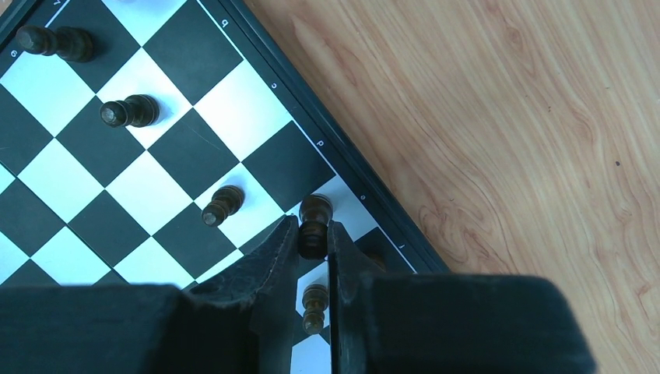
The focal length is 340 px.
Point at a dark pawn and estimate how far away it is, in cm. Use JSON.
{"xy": [134, 112], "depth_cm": 15.0}
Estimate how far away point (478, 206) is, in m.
0.19
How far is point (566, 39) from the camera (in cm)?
16.4
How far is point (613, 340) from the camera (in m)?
0.22
